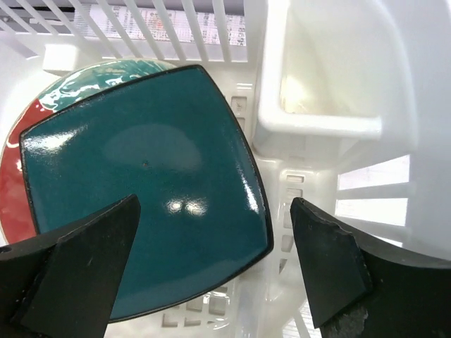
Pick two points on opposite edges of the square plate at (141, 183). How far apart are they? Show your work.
True span ≈ 17.5 cm
Edge pixels: (102, 92), (189, 298)
Apparent span = √((189 - 102)² + (298 - 92)²) = 224 px
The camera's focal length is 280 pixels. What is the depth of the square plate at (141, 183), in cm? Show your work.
Depth = focal length × true span / apparent span = 280 × 17.5 / 224 = 21.9 cm
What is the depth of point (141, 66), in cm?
23.7
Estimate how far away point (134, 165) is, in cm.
21.4
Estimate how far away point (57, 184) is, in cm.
21.6
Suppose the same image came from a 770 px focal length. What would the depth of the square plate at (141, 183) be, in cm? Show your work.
Depth = focal length × true span / apparent span = 770 × 17.5 / 224 = 60.2 cm
